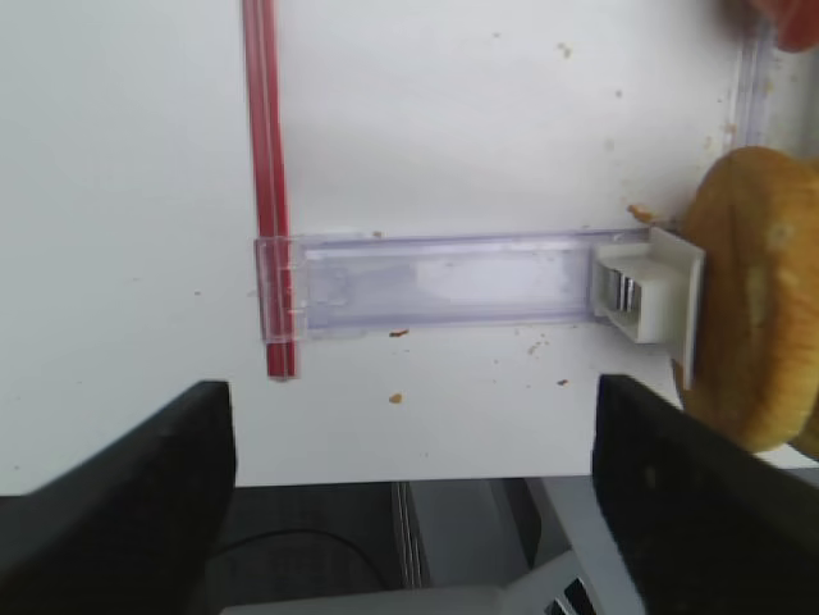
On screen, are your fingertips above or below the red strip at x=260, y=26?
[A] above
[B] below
[B] below
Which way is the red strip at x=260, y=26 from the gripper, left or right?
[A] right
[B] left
[B] left
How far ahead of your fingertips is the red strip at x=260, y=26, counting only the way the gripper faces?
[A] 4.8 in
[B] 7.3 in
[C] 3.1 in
[A] 4.8 in
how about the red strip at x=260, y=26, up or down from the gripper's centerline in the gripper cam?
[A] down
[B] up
[B] up
